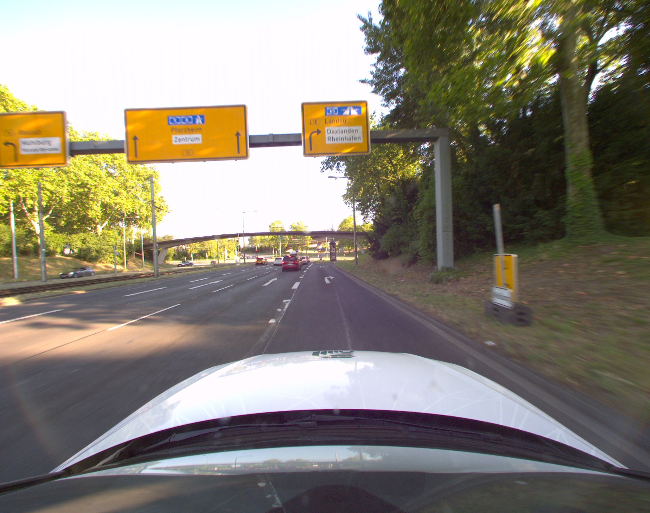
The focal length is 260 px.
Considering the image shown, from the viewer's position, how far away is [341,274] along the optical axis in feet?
63.2

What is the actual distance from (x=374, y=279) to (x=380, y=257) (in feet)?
36.6

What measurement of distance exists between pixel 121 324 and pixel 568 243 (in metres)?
12.3

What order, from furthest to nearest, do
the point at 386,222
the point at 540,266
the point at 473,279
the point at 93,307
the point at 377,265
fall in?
the point at 386,222
the point at 377,265
the point at 93,307
the point at 473,279
the point at 540,266

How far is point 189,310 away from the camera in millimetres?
7970

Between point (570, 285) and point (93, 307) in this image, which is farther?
point (93, 307)

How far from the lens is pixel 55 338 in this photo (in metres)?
5.58

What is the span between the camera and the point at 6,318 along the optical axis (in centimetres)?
791

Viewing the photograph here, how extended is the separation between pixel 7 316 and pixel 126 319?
4.53m

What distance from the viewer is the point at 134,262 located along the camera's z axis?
187ft

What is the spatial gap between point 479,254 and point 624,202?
4584 mm

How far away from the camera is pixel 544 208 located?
9.90 m

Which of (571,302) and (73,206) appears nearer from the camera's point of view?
(571,302)

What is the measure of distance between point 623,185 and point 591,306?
23.8 ft

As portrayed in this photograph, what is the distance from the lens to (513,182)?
394 inches

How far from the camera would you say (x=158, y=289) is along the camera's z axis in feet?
46.8

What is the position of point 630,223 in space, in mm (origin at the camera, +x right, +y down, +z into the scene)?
(10444, -1120, 8560)

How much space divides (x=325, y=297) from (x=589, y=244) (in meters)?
7.85

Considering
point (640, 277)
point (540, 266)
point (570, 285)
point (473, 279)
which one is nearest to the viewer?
point (640, 277)

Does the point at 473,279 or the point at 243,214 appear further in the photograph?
the point at 243,214

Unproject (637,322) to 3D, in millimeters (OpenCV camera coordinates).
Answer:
(4550, 957, 3663)

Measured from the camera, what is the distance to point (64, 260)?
139 ft

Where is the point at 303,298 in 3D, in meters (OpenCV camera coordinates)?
(-0.75, 1.47, 9.22)
